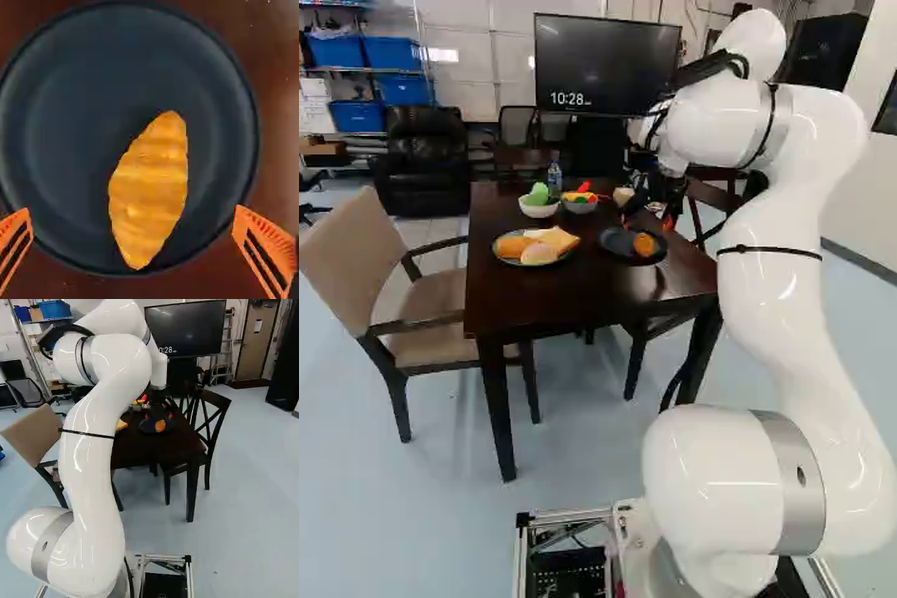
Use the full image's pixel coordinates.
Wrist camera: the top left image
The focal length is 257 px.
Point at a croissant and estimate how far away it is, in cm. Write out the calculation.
Location: (148, 194)
Endpoints: (148, 125), (148, 264)
Size in the image = 264 - 125 = 139 px
Physical size ≈ 12.3 cm
Depth = focal length × physical size / size in the image = 257 × 12.3 / 139 = 22.7 cm
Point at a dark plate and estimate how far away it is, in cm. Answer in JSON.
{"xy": [63, 86], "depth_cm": 24.8}
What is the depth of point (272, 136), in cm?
24.7
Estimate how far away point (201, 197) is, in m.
0.248
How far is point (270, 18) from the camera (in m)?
0.240
